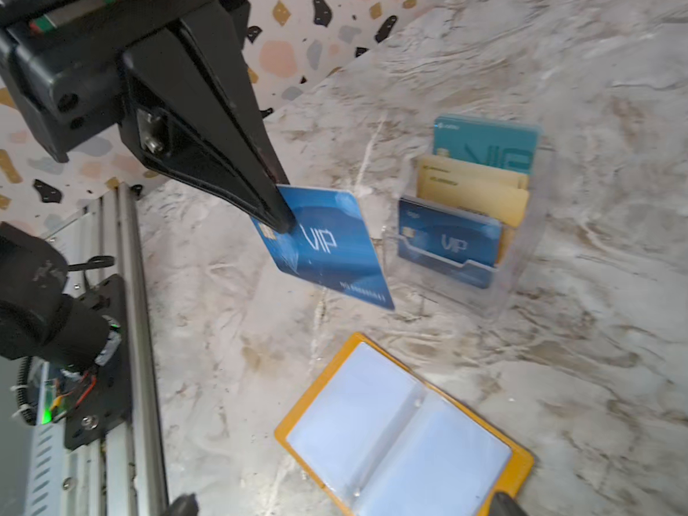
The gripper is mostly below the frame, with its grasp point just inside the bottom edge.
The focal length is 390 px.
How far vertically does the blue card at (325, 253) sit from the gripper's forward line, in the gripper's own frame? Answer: up: 2.3 cm
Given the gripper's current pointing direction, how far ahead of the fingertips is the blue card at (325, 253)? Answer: 10.2 cm
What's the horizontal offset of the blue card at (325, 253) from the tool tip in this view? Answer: left: 0.6 cm
